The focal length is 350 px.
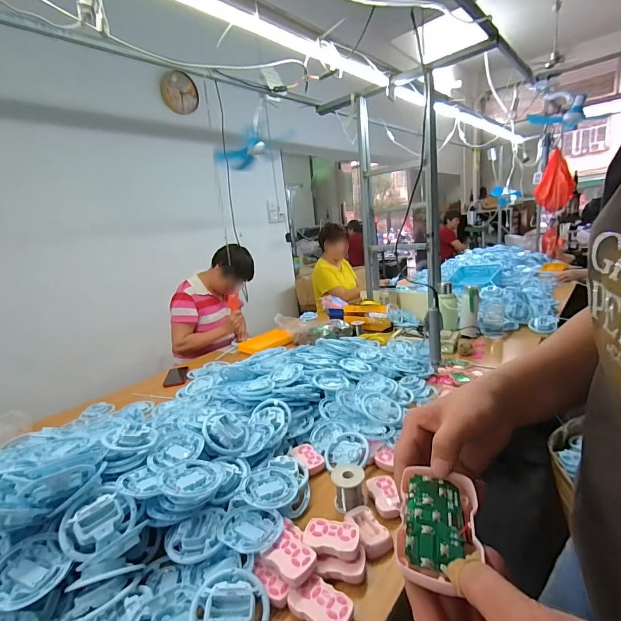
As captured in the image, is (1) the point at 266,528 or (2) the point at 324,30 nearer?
(1) the point at 266,528

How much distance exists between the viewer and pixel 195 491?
572mm

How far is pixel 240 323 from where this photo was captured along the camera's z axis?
1686 mm

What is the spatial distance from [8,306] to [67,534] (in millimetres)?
1266

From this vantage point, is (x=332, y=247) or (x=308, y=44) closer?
(x=308, y=44)

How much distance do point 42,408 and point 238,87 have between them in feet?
5.44

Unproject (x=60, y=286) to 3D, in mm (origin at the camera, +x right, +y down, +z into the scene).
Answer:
(-1197, -115, 1691)

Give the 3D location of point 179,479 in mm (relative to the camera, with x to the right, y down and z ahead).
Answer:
(-225, 291, 608)

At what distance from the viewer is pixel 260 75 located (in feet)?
5.04

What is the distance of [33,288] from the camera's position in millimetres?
1537

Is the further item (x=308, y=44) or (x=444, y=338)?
(x=444, y=338)

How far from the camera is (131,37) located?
1006 millimetres

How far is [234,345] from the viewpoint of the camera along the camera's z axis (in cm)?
166.3

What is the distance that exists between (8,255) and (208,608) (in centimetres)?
156.6

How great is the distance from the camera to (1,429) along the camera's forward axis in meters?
0.90

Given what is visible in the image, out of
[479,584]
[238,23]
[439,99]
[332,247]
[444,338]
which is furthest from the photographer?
[332,247]

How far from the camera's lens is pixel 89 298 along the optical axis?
1.87 m

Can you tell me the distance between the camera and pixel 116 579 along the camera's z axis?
517 mm

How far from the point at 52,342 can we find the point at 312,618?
1715mm

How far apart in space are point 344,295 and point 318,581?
1862 millimetres

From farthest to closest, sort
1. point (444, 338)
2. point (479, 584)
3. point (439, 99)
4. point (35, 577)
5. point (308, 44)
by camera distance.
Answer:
point (439, 99) > point (444, 338) > point (308, 44) > point (35, 577) > point (479, 584)

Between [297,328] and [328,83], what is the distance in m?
1.14

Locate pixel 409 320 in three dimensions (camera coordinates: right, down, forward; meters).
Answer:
(0.458, 0.048, 1.632)
